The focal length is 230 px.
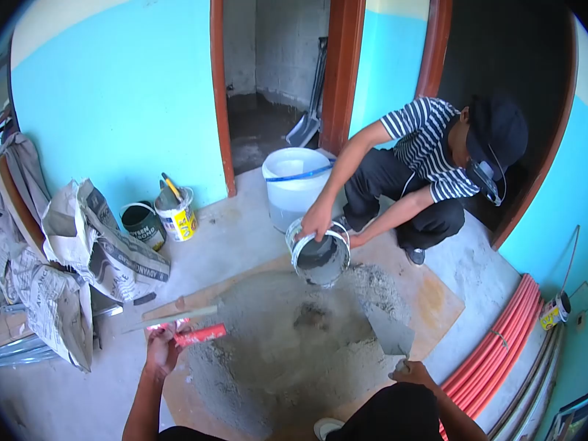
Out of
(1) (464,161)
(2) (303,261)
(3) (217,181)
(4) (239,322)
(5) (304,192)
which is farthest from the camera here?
(3) (217,181)

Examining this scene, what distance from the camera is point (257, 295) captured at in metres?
0.753

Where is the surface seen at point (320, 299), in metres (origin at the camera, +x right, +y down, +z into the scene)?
(0.094, 0.279, 0.762)

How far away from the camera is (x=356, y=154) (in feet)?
1.953

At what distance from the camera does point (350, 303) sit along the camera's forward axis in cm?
76.8

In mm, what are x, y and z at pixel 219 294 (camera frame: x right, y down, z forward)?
(-279, 276, 780)

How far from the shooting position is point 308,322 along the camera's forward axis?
0.731 metres

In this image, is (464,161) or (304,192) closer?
(464,161)

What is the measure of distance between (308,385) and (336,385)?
88mm

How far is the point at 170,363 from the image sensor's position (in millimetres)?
345

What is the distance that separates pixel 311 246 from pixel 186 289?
524mm

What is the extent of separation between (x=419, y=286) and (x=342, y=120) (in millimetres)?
1112

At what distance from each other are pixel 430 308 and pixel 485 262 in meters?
0.559

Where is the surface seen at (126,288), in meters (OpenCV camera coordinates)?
(-0.630, 0.251, 0.642)

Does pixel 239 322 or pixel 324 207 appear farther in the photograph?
pixel 239 322

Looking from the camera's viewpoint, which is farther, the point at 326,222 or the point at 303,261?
the point at 303,261

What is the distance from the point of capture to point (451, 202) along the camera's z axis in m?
0.602

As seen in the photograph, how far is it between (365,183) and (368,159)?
8.8 cm

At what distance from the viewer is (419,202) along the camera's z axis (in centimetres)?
67.3

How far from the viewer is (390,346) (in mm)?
489

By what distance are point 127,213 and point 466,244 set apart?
1721 millimetres

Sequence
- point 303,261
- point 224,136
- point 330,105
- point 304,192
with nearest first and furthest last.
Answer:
point 303,261, point 304,192, point 224,136, point 330,105

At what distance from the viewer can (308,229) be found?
598 mm
